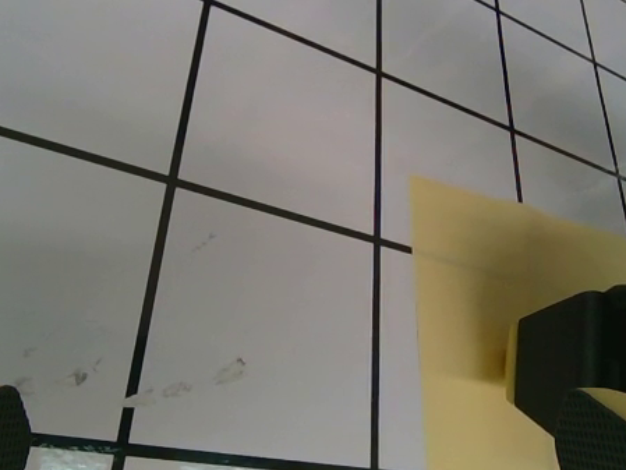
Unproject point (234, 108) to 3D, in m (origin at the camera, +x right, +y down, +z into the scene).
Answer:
(-0.035, -0.057, 0.245)

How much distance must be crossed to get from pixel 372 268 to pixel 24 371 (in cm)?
14.7

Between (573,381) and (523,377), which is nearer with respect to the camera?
(573,381)

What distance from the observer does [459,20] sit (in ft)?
1.16

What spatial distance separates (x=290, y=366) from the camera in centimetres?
21.7

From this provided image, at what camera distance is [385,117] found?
11.44 inches

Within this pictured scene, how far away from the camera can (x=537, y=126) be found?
14.07 inches

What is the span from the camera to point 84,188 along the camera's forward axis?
19.9cm

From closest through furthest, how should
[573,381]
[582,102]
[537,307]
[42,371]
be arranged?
[42,371]
[573,381]
[537,307]
[582,102]

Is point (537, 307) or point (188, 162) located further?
point (537, 307)

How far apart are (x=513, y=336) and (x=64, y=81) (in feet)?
0.71

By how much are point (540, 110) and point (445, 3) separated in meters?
0.09

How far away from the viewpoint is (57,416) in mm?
172

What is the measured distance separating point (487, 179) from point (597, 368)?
13.3 cm

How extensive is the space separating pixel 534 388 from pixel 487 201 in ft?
0.36

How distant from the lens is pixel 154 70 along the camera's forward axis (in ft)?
0.76

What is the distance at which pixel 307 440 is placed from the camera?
21.1 centimetres

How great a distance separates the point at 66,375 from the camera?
177 mm

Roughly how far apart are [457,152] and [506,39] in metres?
0.12

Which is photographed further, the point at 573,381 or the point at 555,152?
the point at 555,152

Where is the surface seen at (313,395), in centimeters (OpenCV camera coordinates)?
(0.0, 6.2, 21.8)

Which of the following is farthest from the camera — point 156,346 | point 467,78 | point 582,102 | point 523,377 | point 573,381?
point 582,102

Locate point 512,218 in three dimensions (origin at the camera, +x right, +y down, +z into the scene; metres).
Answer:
(0.111, -0.010, 0.314)
